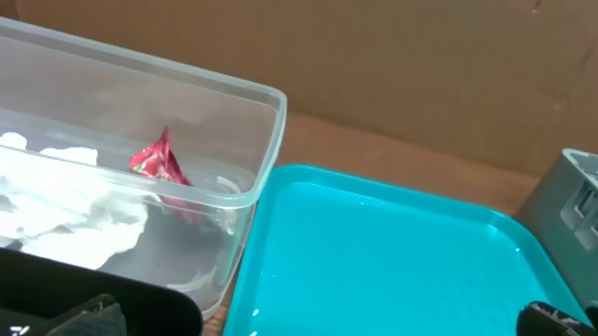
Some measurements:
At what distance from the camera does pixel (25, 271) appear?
24.2 cm.
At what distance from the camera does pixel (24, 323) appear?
24.6 cm.
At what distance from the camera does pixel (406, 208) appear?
45.0 cm.
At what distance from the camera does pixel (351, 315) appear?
30.8 cm.
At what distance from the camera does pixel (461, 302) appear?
34.5 cm.
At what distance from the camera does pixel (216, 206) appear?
22.3 cm.
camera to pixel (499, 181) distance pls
57.2 cm.
